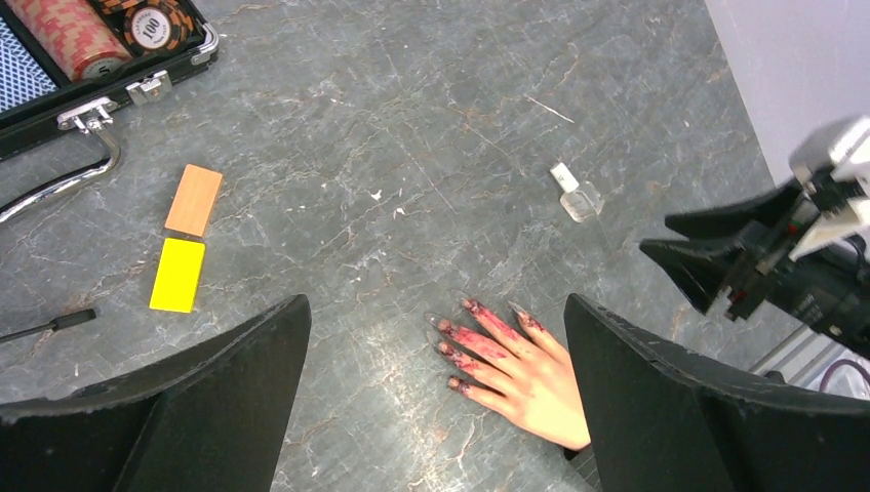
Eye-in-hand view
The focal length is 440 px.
A hand sweeping in sideways from the left side of the frame would come level with which one first, the yellow block at x=183, y=255 or the small bottle at x=581, y=202?
A. the small bottle B. the yellow block
B.
If a tape measure were stretched from the white cap at x=560, y=171 to the orange block at x=200, y=179, which way would it unroll in the image, right or left?
A. left B. right
A.
If a scanner bar swept this photo starting at its right side, which would it pass over sooner, the white cap at x=560, y=171 or the orange block at x=200, y=179?
A. the orange block B. the white cap
B.
Imagine showing someone this image flipped left-to-right; which object would they see farther left, the yellow block at x=183, y=255 or the small bottle at x=581, y=202?
A. the small bottle B. the yellow block
A.
If fog creeps into the image from the bottom edge, which of the yellow block at x=183, y=255 or the white cap at x=560, y=171 is swallowed first?
A. the yellow block B. the white cap
A.
Scanning the photo bottom row first and moving up, which gets encountered later, the orange block at x=200, y=179 or the yellow block at x=183, y=255?
A. the yellow block B. the orange block
B.
